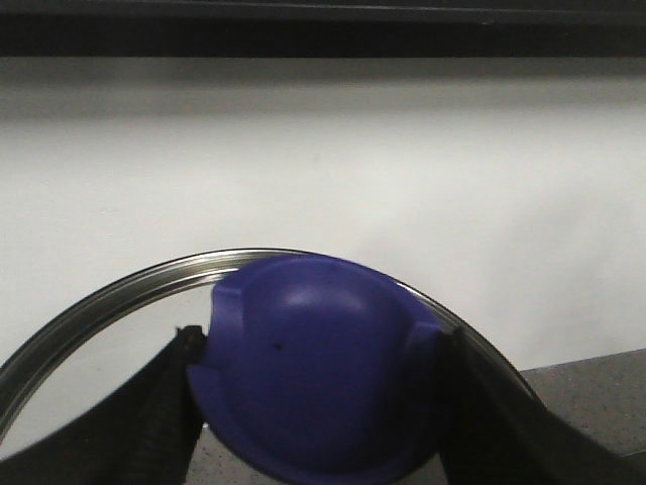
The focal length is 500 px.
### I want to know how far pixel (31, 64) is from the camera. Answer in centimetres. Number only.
25.2

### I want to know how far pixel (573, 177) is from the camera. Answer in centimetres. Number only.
38.8

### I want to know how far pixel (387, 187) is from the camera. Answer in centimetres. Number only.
34.5

